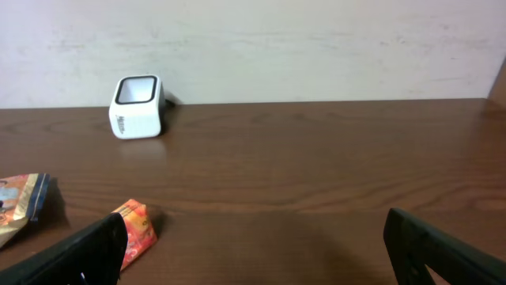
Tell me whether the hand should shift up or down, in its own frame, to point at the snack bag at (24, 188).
Down
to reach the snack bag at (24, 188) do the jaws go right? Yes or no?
No
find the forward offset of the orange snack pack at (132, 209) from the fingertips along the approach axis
0.131 meters
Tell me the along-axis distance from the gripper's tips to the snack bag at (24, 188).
0.182 meters
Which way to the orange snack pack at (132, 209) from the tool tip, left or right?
Left
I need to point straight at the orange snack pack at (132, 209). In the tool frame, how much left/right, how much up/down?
Left by 0.119 meters, then down by 0.097 meters
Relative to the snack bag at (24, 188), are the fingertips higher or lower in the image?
Lower
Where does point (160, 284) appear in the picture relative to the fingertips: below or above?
Below
